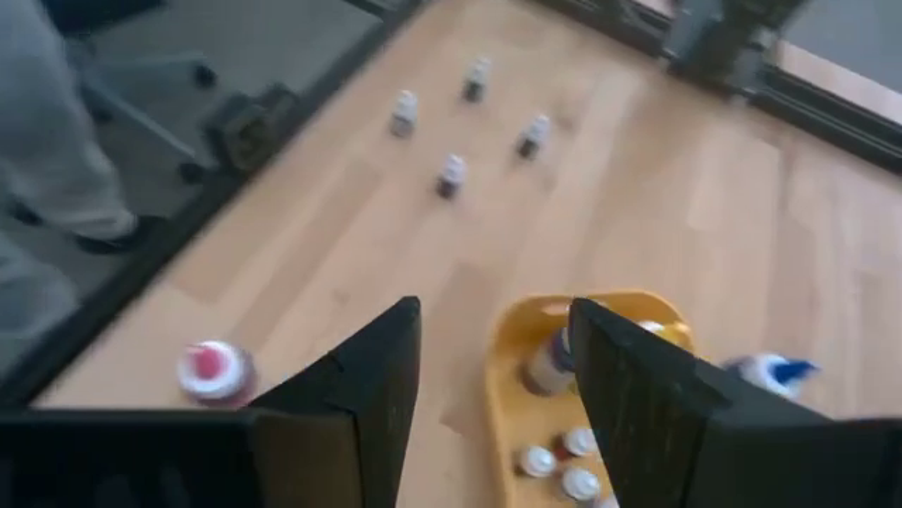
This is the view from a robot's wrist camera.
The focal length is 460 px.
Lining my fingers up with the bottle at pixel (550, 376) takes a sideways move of 6cm to the right.
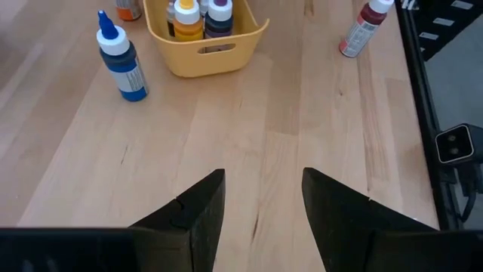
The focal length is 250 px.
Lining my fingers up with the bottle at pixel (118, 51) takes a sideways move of 14cm to the left.
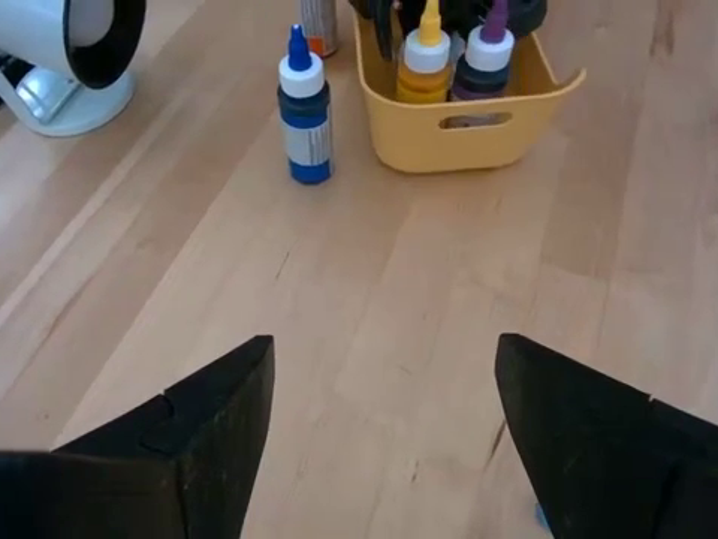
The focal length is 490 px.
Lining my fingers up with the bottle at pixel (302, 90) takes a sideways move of 3cm to the left.
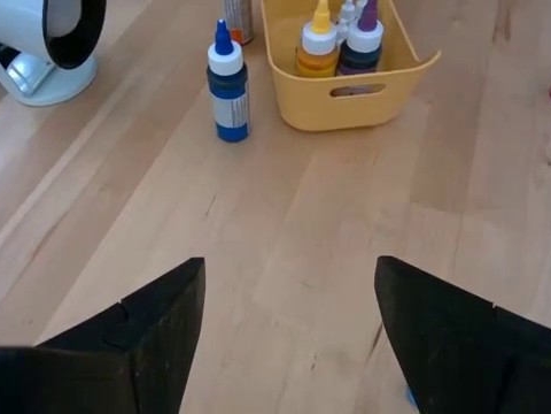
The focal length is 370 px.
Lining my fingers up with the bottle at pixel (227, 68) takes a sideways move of 3cm to the left.
